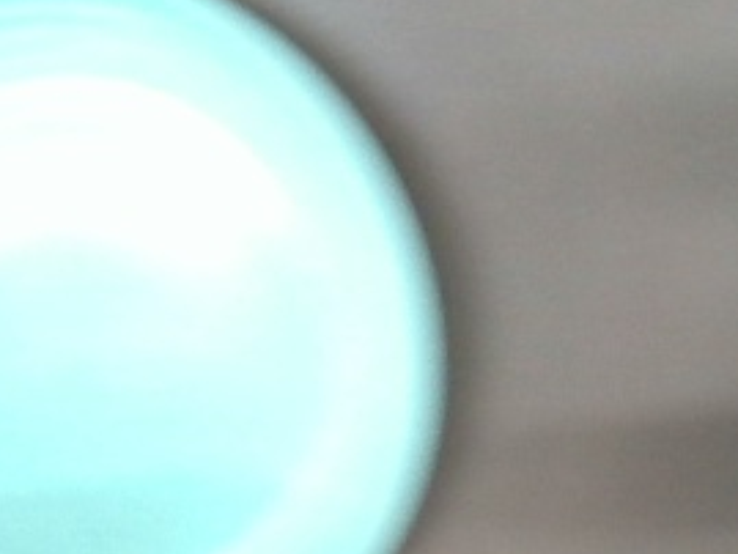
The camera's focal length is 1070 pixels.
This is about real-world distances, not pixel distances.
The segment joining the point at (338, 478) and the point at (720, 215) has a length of 12.0 cm.
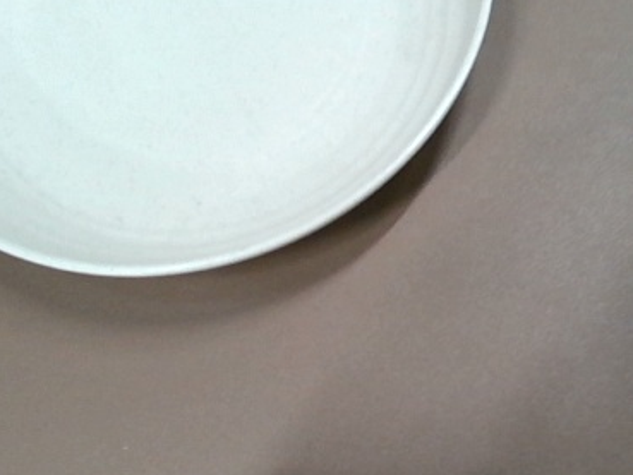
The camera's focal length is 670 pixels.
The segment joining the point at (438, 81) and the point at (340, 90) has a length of 3.5 cm.
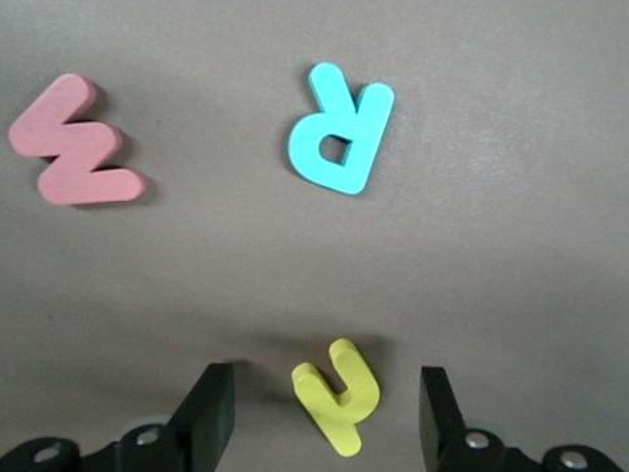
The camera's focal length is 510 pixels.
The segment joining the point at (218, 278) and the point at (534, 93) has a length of 11.7 cm.
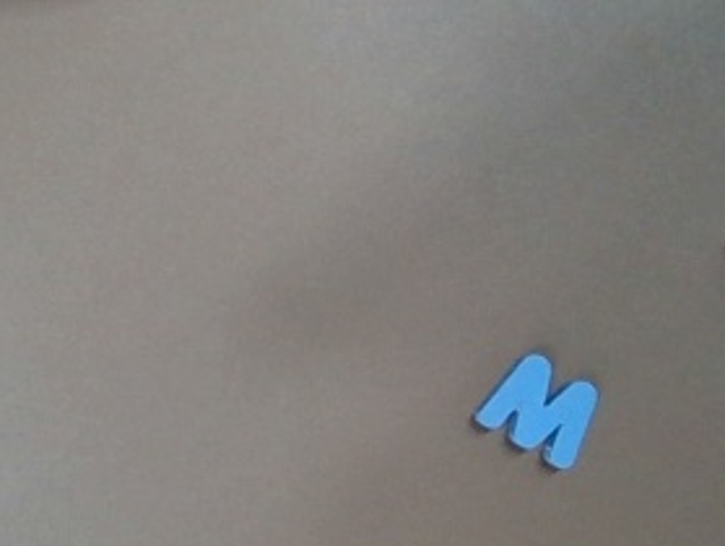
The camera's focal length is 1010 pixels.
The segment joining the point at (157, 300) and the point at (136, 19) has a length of 9.8 cm.
